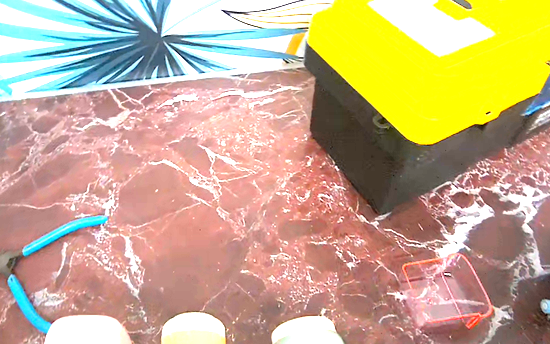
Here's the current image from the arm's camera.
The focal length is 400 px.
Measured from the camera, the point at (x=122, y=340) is 297 mm away.
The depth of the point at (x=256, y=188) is 470 mm.
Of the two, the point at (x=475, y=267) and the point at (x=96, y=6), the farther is the point at (x=96, y=6).
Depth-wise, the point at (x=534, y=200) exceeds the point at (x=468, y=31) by 126 mm.
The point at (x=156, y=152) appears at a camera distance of 491 mm.
